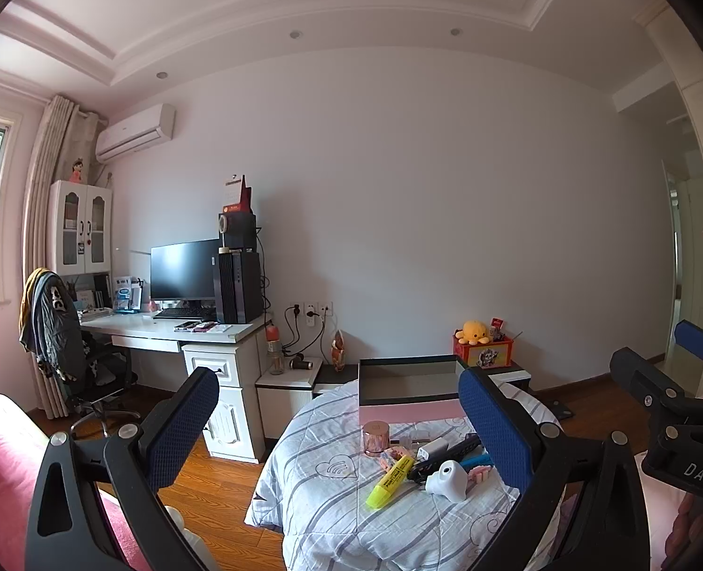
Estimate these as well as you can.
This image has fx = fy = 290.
How do the point at [428, 256] and the point at [232, 422] compare, which is closer to the camera?
Answer:
point at [232, 422]
Depth of the point at [481, 182] minus depth of the point at [501, 463]? Report lengths in m. Just the number.
Answer:
1.56
What is the distance between the camera and the point at [411, 136]? Report lengths in m. Just the number.
Answer:
1.63
Where along the depth axis is the point at [443, 417], counting from the camera? Report lengths in m. Just the number.
Answer:
0.54
